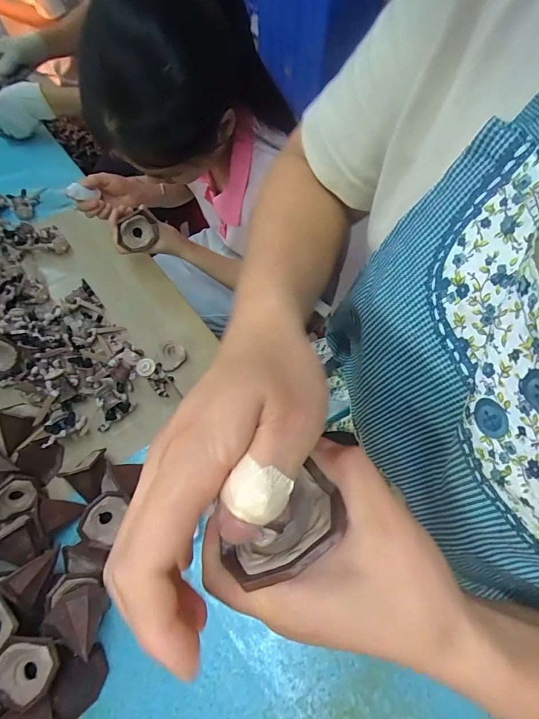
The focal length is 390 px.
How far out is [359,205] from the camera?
290 millimetres

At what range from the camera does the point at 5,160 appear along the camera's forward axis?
37.04 inches

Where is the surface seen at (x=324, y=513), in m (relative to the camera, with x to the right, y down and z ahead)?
(0.025, 0.069, 0.174)

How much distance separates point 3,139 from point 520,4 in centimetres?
114.9

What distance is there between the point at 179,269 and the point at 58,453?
499 mm

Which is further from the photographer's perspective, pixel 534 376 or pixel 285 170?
pixel 285 170

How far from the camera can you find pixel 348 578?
0.532ft

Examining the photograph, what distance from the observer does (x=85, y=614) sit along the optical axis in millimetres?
417

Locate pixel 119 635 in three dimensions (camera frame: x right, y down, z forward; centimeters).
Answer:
(-17.3, 31.8, 44.6)

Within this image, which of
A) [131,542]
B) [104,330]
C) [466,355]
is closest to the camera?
[131,542]

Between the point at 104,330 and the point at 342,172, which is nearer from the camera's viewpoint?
the point at 342,172

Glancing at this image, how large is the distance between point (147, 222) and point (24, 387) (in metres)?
0.313

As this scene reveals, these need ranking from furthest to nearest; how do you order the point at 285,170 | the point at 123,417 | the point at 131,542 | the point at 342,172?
the point at 123,417 > the point at 285,170 > the point at 342,172 > the point at 131,542

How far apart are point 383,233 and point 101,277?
23.52 inches

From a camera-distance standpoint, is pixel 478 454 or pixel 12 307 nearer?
pixel 478 454

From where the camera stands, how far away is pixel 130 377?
1.908 ft

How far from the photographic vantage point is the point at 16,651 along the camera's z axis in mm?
386

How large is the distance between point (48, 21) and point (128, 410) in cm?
151.3

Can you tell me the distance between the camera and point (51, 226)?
2.492ft

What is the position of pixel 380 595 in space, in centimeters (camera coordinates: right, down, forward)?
(4.6, 9.8, 16.0)

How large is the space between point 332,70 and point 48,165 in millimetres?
1901

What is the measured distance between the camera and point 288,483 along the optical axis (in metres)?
0.131

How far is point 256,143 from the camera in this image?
528 millimetres
